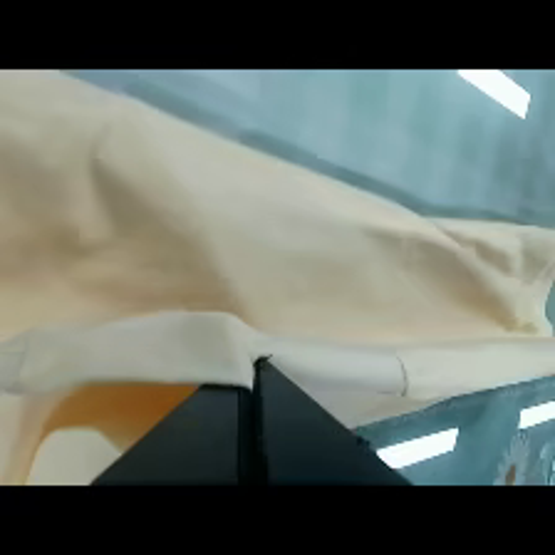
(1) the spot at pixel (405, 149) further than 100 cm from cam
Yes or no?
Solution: No.
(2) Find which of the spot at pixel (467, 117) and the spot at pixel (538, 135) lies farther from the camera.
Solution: The spot at pixel (538, 135).
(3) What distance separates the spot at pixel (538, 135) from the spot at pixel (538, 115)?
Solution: 1.9 cm.
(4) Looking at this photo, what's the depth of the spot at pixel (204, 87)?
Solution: 28.9 cm.
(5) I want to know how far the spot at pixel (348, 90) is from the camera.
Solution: 36.5 cm.
